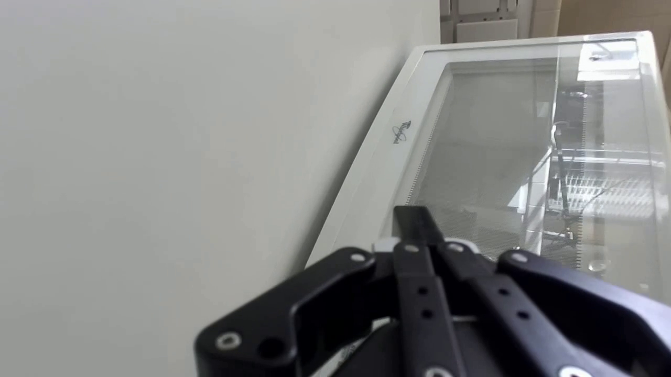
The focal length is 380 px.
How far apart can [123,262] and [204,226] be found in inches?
2.31

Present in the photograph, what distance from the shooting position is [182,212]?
24.5 centimetres

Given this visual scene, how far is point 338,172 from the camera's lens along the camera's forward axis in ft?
1.409

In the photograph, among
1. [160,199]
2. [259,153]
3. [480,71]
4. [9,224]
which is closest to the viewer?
[9,224]

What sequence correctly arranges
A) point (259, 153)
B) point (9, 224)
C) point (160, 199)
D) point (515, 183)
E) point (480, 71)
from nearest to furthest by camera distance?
1. point (9, 224)
2. point (160, 199)
3. point (259, 153)
4. point (515, 183)
5. point (480, 71)

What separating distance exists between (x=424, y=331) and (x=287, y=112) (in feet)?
0.889

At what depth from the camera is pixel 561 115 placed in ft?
1.370

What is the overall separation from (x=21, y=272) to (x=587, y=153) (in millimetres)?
436

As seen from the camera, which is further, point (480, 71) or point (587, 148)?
point (480, 71)

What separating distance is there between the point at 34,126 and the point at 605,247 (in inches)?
14.82

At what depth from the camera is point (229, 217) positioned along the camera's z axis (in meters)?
0.283

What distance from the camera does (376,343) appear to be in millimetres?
88

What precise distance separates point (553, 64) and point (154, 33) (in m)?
0.455

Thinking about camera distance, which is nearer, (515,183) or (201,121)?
(201,121)

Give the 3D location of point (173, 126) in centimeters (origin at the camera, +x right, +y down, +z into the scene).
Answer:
(-9.7, -3.7, 22.7)

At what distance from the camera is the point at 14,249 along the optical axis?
0.165 m

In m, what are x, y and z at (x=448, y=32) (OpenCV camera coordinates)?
(0.305, -0.436, 1.059)

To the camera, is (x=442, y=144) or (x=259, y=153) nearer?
(x=259, y=153)

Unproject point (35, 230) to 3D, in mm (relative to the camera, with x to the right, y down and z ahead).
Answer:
(-134, 18, 171)

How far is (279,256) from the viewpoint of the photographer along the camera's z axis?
345 mm

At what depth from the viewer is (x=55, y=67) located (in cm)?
16.9

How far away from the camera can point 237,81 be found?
0.882 feet

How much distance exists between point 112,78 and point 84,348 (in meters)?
0.140
